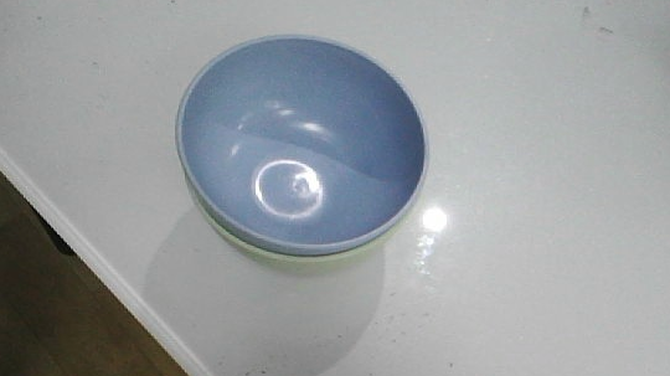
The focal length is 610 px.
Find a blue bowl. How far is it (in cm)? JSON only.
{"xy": [300, 138], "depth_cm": 38.3}
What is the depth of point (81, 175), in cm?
39.4
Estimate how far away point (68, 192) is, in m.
0.388
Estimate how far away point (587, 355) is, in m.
0.356
